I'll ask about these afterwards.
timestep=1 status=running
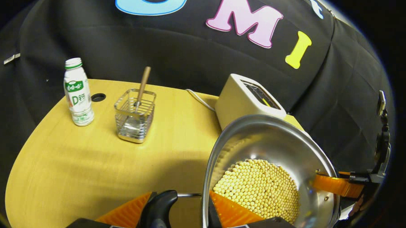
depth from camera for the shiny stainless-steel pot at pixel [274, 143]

9.1 inches

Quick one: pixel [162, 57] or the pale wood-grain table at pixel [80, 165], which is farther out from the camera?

pixel [162, 57]

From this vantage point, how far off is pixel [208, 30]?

21.1 inches

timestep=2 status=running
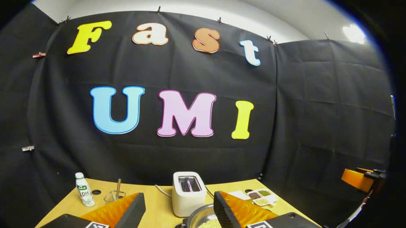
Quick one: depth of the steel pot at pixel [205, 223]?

14.6 inches

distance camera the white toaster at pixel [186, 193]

18.1 inches

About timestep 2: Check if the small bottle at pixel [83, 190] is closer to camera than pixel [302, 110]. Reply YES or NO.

YES

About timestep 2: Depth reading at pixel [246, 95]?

39.8 inches

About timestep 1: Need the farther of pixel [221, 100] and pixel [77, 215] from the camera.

pixel [221, 100]

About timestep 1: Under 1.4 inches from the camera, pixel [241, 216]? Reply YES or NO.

NO

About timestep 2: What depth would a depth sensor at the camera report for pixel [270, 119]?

42.7 inches

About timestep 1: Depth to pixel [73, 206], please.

4.8 inches

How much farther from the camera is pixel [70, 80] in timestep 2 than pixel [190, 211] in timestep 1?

16.6 inches

